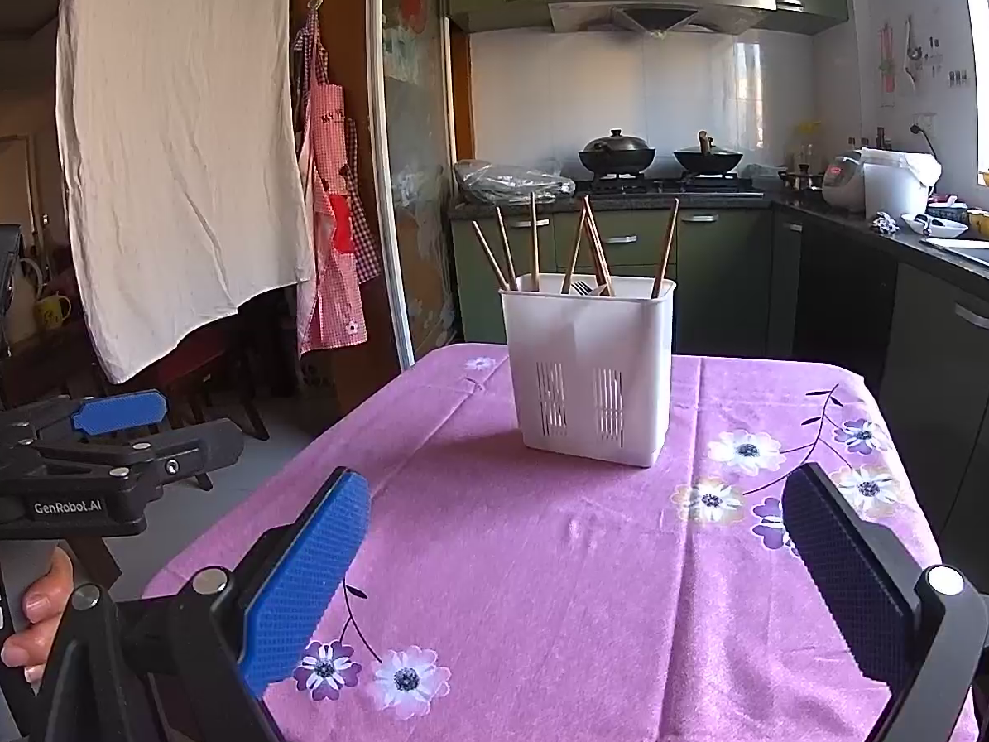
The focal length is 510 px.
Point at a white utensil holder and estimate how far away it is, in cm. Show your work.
Pixel: (590, 360)
Opposite edges: (511, 366), (669, 373)
Apparent size = √((669 − 511)² + (373 − 366)²) = 158 px
True size ≈ 14.1 cm
Distance from the camera = focal length × true size ÷ apparent size = 510 × 14.1 ÷ 158 = 45.5 cm
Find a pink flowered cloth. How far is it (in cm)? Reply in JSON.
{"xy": [558, 656], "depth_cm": 26.4}
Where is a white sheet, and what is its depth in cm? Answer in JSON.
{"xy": [190, 219], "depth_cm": 90.6}
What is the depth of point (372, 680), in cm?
24.0
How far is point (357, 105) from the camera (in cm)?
127.3
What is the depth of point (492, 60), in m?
2.204
